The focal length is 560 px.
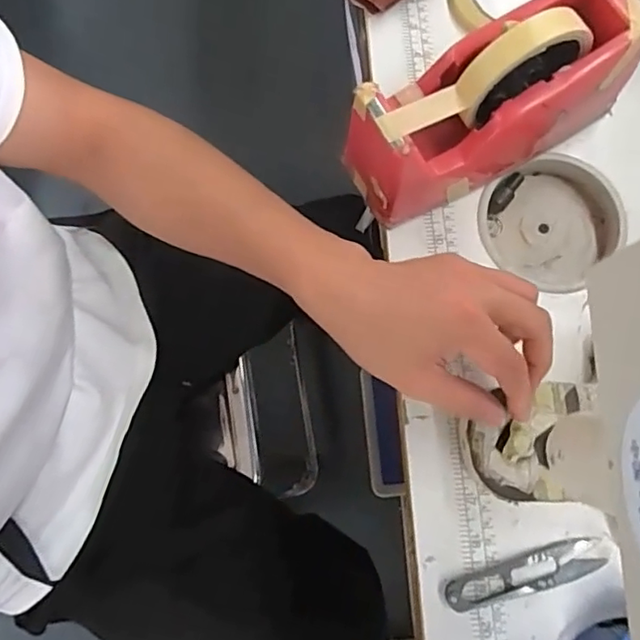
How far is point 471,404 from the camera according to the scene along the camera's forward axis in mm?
341

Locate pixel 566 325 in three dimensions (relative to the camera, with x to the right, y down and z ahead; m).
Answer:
(0.179, 0.003, 0.402)

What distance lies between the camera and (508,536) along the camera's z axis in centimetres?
38.1

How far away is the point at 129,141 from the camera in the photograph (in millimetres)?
372

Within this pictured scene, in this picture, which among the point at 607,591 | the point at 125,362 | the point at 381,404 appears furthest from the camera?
the point at 381,404

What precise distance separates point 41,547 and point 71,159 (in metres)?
0.311

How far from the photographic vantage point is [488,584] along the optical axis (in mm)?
375

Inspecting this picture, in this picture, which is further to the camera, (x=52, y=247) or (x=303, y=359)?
(x=303, y=359)

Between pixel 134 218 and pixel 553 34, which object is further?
pixel 134 218

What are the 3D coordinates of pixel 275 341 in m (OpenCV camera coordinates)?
(-0.082, 0.037, 1.088)

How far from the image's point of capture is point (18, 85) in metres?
0.328

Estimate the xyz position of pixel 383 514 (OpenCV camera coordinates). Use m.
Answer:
(0.113, 0.329, 1.004)

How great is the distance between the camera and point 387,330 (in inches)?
12.81

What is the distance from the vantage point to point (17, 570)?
48.0 cm

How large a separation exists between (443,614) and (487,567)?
0.040 metres

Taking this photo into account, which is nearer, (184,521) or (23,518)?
(23,518)

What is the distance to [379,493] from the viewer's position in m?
1.011

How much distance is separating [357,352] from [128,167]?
201 millimetres

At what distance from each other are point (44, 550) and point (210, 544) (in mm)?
134

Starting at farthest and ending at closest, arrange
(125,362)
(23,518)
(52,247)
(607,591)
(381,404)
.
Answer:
1. (381,404)
2. (125,362)
3. (23,518)
4. (52,247)
5. (607,591)

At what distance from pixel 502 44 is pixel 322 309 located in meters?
0.190

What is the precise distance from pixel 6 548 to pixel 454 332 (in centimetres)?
39.2

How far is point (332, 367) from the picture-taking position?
3.470 ft
